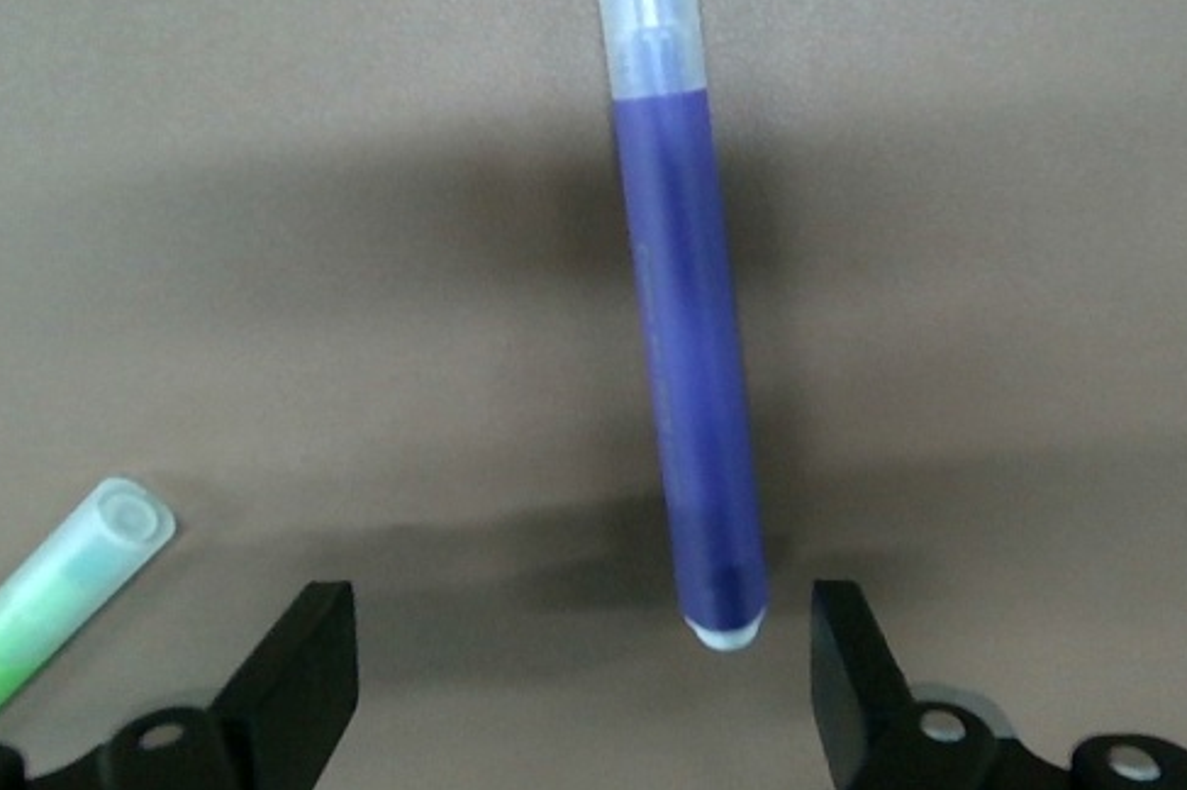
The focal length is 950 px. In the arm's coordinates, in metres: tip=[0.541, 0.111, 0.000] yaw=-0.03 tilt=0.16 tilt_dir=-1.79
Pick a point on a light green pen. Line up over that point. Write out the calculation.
Light green pen: at (6, 635)
Going straight down, the gripper lands at: (587, 579)
Gap right in the image: about -0.103 m
Gap up in the image: about -0.003 m
Image right, in the arm's axes = (cos(yaw), sin(yaw)) = (cos(-0.03), sin(-0.03)) = (1.000, -0.030)
Image up, in the arm's axes = (-sin(yaw), cos(yaw)) = (0.030, 1.000)
Move = gap right * image right + gap up * image up = -0.103 * (1.000, -0.030) + (-0.003) * (0.030, 1.000) = (-0.103, 0.000) m
Target = tip + move = (0.541, 0.111) + (-0.103, 0.000) = (0.438, 0.111) m
Distance to move = sqrt((-0.103)^2 + 0.000^2) = 0.103 m
Lined up before the move (within 0.02 m)? 0.103 >= 0.02, so no
